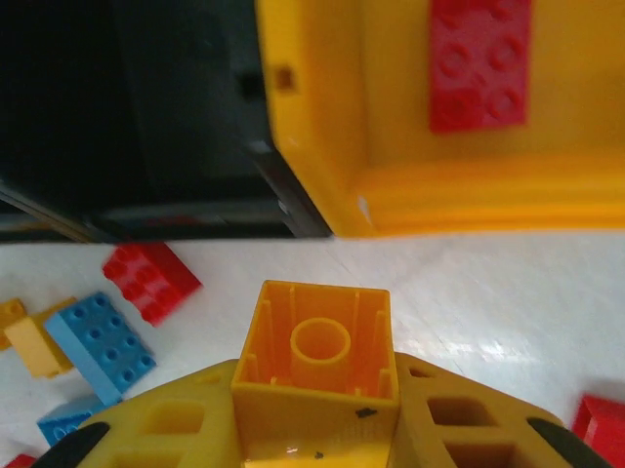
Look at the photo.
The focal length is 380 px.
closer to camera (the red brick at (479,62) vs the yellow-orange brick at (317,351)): yellow-orange brick
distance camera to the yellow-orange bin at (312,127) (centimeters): 9.9
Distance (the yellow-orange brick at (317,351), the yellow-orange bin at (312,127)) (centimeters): 5.6
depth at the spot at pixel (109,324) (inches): 9.4
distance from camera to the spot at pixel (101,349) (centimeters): 23.1
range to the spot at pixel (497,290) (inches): 6.7
